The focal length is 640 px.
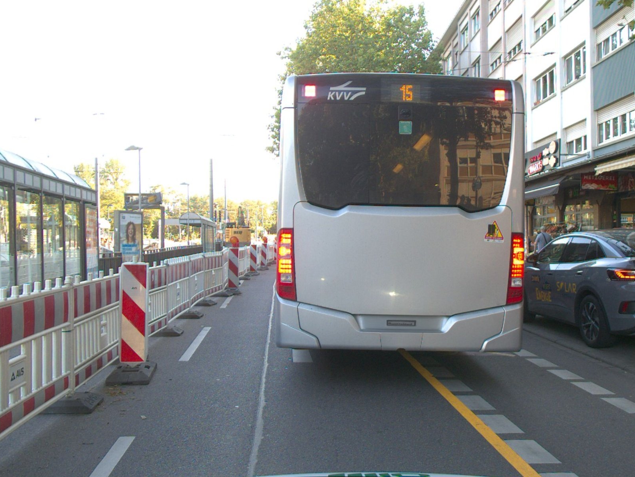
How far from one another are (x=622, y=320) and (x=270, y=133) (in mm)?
36755

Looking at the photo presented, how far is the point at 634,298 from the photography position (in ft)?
26.9

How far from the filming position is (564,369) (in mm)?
7531

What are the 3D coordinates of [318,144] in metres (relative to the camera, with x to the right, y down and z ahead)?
(0.01, -0.87, 6.25)

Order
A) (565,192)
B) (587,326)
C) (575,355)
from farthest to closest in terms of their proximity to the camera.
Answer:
(565,192) > (587,326) > (575,355)

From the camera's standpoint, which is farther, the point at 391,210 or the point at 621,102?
the point at 621,102

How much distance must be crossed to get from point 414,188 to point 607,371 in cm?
339

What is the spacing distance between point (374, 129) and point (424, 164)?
59cm

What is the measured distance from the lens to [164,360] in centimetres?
770

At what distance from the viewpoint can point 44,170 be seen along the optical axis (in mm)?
13430

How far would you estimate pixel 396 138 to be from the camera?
246 inches

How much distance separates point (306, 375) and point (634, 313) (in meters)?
4.70

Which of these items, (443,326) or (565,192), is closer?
(443,326)

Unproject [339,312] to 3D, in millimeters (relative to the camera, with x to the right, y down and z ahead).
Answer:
(211, 686, 6238)

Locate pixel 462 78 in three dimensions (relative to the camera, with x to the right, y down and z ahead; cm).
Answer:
(142, -150, 622)

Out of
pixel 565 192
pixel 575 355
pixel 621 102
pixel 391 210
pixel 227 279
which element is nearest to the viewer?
pixel 391 210

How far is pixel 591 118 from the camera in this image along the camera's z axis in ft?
74.0

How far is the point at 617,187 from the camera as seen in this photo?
20137 mm

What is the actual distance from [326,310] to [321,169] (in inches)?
52.0

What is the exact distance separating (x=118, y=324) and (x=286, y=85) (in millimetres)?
3176

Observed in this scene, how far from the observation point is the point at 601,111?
22.2 metres

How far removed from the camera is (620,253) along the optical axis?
8.66 meters

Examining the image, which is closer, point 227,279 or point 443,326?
point 443,326
